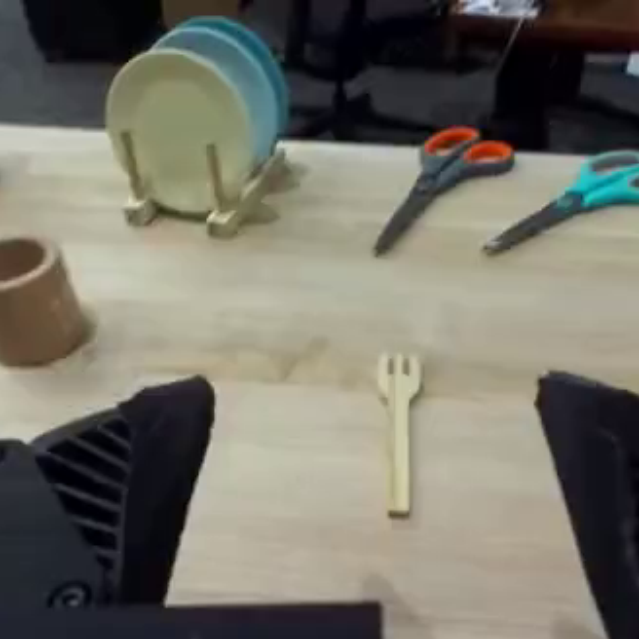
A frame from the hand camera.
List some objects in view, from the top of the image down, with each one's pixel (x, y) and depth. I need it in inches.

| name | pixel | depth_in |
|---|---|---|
| light blue plate | [256, 45] | 20.8 |
| light blue plate | [225, 53] | 19.9 |
| pale yellow plate | [174, 106] | 19.6 |
| teal handled scissors | [451, 156] | 23.7 |
| wooden mug stand | [230, 215] | 20.5 |
| wooden fork | [398, 380] | 15.9 |

